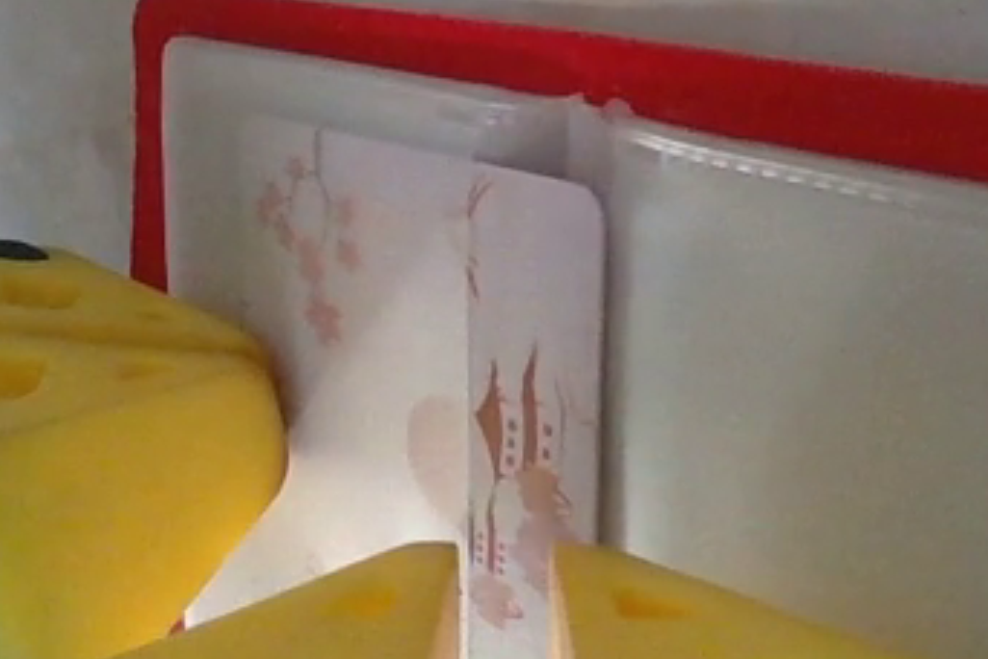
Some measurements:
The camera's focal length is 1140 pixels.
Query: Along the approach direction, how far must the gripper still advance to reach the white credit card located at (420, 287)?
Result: 3 cm
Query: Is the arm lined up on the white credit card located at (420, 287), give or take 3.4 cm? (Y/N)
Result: Y
